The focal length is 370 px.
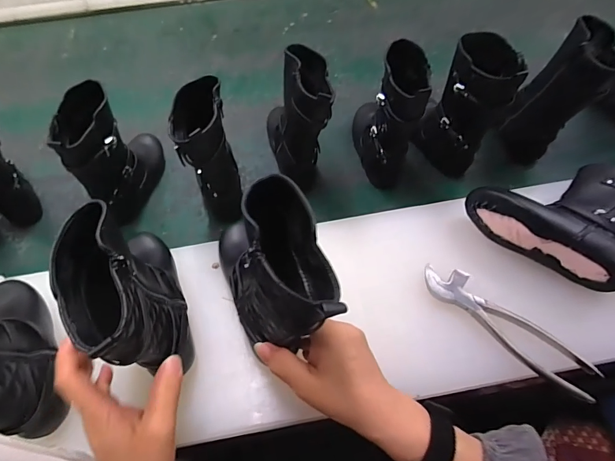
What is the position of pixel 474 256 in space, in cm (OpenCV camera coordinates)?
(22.9, 3.6, 54.3)

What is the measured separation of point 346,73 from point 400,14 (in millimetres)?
377

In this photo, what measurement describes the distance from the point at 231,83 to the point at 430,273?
23.28 inches

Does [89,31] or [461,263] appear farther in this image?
[89,31]

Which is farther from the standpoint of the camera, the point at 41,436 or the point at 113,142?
the point at 113,142

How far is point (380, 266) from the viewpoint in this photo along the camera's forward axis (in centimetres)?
53.8

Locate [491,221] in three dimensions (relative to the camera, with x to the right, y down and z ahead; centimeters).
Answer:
(23.2, -1.1, 50.2)

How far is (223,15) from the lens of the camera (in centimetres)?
101.0

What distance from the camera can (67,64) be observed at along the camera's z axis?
840 millimetres

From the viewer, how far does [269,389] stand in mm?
405

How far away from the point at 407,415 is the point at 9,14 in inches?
52.25

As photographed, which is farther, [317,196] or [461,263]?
[317,196]

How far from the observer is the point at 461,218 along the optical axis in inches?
21.39

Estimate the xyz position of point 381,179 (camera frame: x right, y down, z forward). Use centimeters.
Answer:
(12.1, -8.5, 63.7)

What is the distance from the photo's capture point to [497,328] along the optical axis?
44.0 centimetres

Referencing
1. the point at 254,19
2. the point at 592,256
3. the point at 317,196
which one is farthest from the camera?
the point at 254,19

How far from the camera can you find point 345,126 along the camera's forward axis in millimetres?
723

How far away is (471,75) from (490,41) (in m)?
0.054

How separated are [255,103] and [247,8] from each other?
45.1 cm

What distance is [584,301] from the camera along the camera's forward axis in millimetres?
485

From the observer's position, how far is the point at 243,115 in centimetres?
74.4

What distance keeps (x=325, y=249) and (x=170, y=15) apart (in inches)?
33.74

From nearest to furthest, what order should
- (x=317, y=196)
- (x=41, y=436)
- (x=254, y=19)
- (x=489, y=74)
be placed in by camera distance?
(x=41, y=436), (x=489, y=74), (x=317, y=196), (x=254, y=19)
